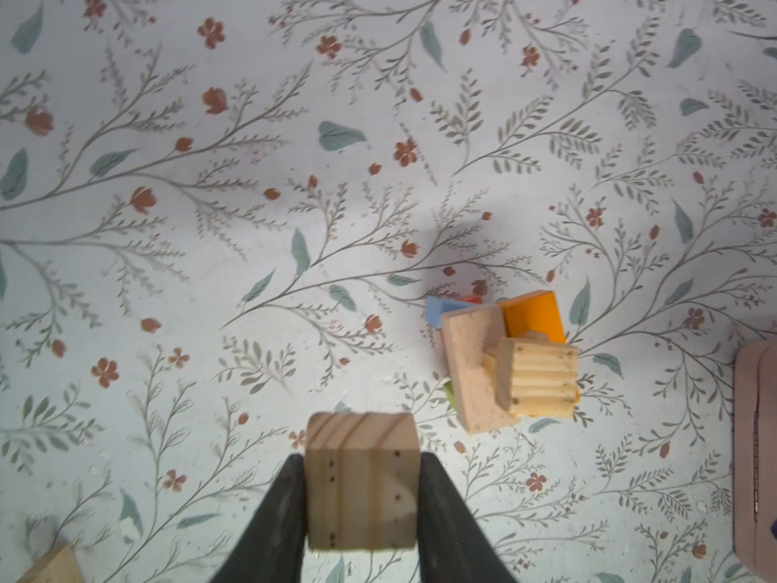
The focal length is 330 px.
the small plain wood block at (361, 455) measured width: 3cm
the small plain wood block at (361, 455) distance to camera: 8cm
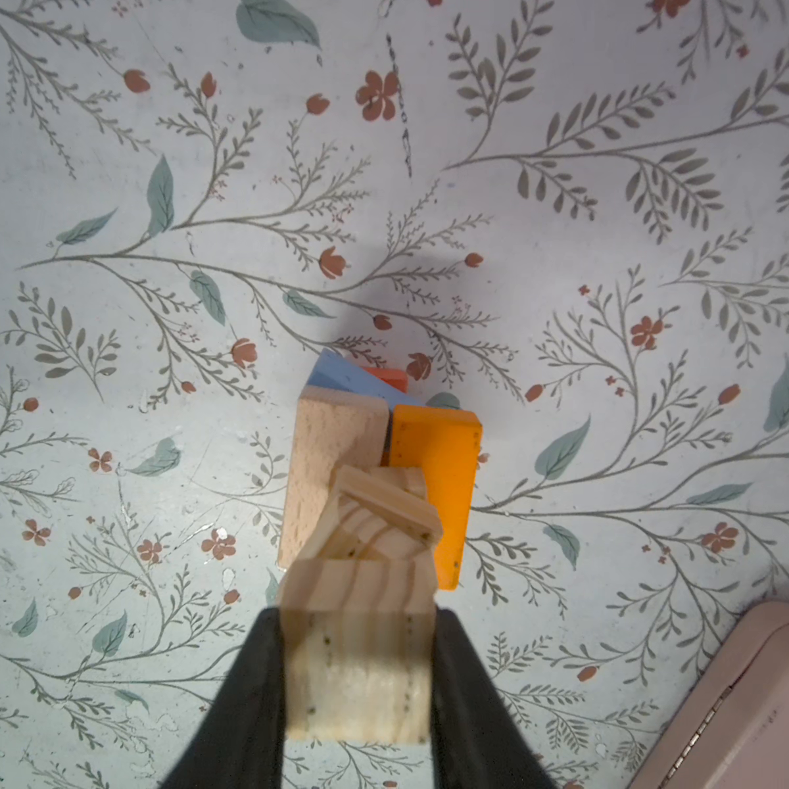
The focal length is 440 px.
the pale grooved wood block at (356, 609) measured width: 3cm
the pale grooved wood block at (356, 609) distance to camera: 8cm
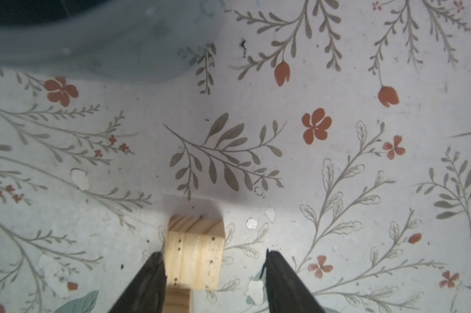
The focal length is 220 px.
the plain wood block at (196, 236) measured width: 3cm
the plain wood block at (196, 236) distance to camera: 11cm
